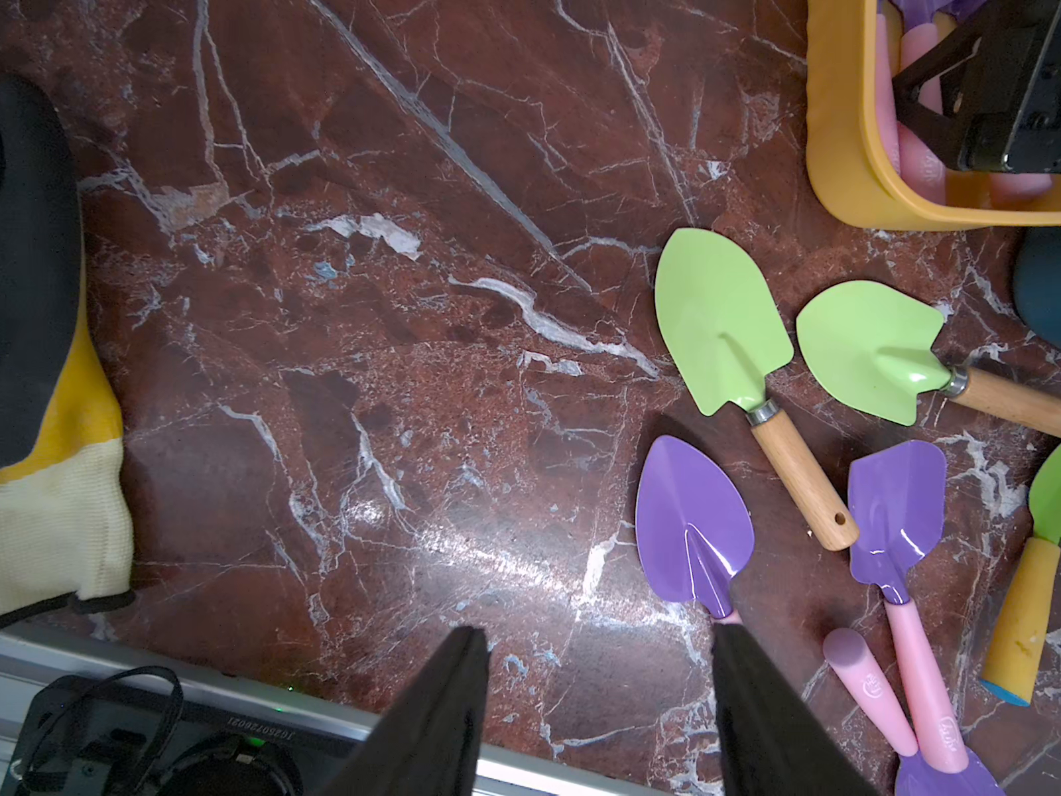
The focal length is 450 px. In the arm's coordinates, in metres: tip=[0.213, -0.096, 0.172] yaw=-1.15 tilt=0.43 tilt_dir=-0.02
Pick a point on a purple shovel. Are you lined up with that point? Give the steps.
Purple shovel: pixel (693, 523)
Spot straight below the gripper: (543, 466)
Gap right in the picture ≈ 0.087 m
Gap up in the picture ≈ -0.033 m
Picture right, in the arm's axes = (cos(yaw), sin(yaw)) = (cos(-1.15), sin(-1.15)) = (0.408, -0.913)
Picture up, in the arm's axes = (-sin(yaw), cos(yaw)) = (0.913, 0.408)
Move = gap right * picture right + gap up * picture up = 0.087 * (0.408, -0.913) + (-0.033) * (0.913, 0.408) = (0.005, -0.093) m
Goal = tip + move = (0.213, -0.096) + (0.005, -0.093) = (0.218, -0.189) m
Length of the move = sqrt(0.005^2 + (-0.093)^2) = 0.093 m
Lined up (within 0.02 m)? 0.093 >= 0.02, so no
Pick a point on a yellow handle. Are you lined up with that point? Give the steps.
Yellow handle: pixel (1024, 612)
Spot straight below the gripper: (543, 466)
Gap right in the picture ≈ 0.310 m
Gap up in the picture ≈ -0.100 m
Picture right, in the arm's axes = (cos(yaw), sin(yaw)) = (cos(-1.15), sin(-1.15)) = (0.408, -0.913)
Picture up, in the arm's axes = (-sin(yaw), cos(yaw)) = (0.913, 0.408)
Move = gap right * picture right + gap up * picture up = 0.310 * (0.408, -0.913) + (-0.100) * (0.913, 0.408) = (0.035, -0.324) m
Goal = tip + move = (0.213, -0.096) + (0.035, -0.324) = (0.248, -0.420) m
Length of the move = sqrt(0.035^2 + (-0.324)^2) = 0.326 m
Lined up (within 0.02 m)? 0.326 >= 0.02, so no
